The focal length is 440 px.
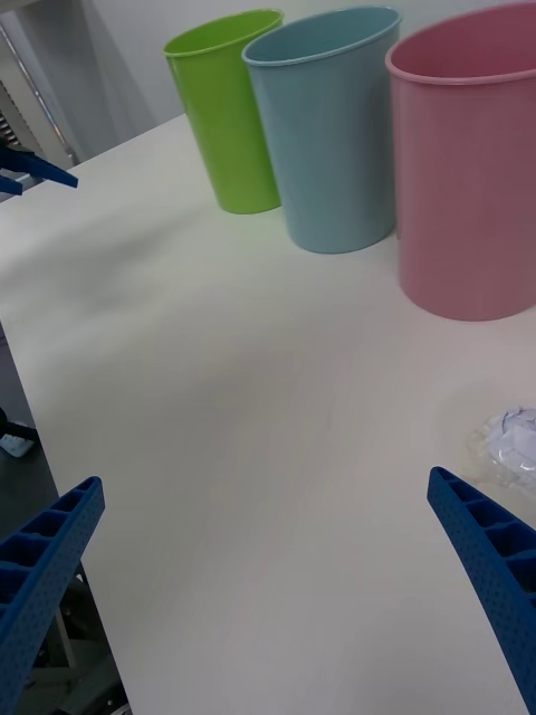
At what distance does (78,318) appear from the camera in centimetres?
59.4

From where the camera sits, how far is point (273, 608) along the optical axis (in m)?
0.30

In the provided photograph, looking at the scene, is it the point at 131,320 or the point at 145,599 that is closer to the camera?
the point at 145,599

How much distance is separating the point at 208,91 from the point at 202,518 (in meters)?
0.50

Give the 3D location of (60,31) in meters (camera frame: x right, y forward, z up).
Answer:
(-0.799, 1.710, 1.299)

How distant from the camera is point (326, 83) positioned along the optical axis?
0.41m

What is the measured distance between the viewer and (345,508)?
340 millimetres

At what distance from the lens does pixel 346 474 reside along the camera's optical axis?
0.36 metres

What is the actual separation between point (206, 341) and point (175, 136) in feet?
2.26

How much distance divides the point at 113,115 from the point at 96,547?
1.87m

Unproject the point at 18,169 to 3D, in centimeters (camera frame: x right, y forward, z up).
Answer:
(-29.0, 51.4, 22.7)

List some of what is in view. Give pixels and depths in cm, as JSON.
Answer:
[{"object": "pink bin", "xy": [470, 169], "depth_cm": 32.4}, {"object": "green bin", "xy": [229, 106], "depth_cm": 55.3}, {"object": "trash", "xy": [513, 441], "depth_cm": 26.8}, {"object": "blue bin", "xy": [328, 129], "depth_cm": 44.0}]

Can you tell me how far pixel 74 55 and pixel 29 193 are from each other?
1.18 meters

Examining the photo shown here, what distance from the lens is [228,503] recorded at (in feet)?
1.20

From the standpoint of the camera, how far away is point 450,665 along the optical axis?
0.26m

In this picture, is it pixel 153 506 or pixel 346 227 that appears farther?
pixel 346 227

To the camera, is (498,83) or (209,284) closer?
(498,83)

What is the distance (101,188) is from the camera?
880 millimetres
